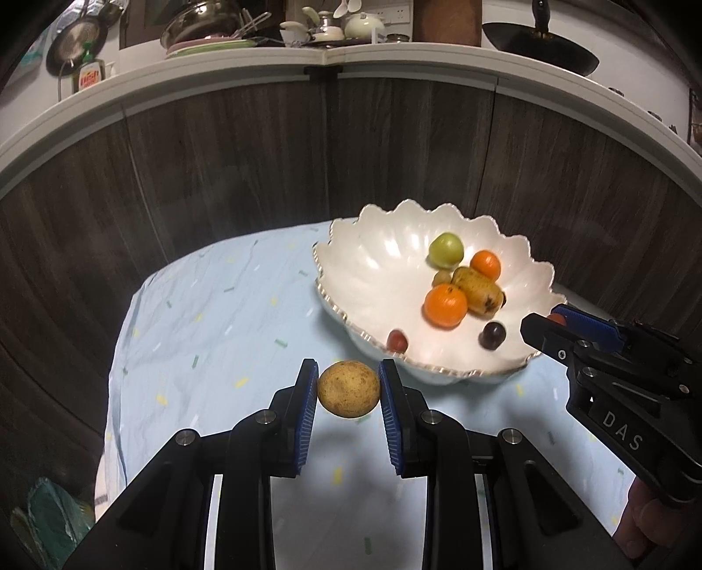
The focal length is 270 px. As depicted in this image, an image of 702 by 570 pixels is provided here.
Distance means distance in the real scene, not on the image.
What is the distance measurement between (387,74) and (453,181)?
0.257m

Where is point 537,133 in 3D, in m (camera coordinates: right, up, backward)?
(0.309, 0.267, -0.296)

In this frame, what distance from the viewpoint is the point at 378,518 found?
5.91 inches

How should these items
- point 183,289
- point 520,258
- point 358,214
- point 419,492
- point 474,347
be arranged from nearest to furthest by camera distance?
point 419,492 → point 474,347 → point 520,258 → point 183,289 → point 358,214

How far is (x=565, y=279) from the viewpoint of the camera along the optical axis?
1.300 ft

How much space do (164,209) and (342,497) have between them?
0.482 meters

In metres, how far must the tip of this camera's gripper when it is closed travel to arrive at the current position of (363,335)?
0.062

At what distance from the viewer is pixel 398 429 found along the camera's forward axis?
73 mm

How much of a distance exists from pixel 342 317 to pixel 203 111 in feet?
1.408

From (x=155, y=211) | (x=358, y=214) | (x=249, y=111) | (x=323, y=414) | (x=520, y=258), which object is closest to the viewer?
(x=323, y=414)

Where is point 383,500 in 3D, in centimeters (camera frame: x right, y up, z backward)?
(2.7, -15.5, -16.1)

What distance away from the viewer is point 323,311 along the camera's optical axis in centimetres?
30.7

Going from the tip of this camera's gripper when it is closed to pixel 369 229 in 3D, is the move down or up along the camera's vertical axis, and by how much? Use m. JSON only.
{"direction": "up", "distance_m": 0.126}

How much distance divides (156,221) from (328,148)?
0.438 m

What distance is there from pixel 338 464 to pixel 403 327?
0.154 meters

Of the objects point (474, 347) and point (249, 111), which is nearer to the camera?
point (474, 347)

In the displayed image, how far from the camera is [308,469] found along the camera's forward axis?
0.181m

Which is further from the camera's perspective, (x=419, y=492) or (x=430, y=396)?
(x=430, y=396)

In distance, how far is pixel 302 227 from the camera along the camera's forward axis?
1.459 ft

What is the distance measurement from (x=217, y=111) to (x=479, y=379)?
1.772ft

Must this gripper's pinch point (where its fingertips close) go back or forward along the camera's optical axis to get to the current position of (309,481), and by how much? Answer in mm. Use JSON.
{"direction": "forward", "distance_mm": 43}

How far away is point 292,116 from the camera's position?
0.478 m

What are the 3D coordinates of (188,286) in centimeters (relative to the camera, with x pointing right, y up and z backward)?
(-22.6, 1.6, -33.5)

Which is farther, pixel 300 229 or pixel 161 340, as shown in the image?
pixel 300 229

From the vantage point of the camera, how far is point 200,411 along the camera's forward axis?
0.684ft

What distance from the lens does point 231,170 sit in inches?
17.41

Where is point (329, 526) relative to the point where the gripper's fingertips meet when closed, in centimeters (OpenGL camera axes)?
(-1.3, -13.5, -1.5)
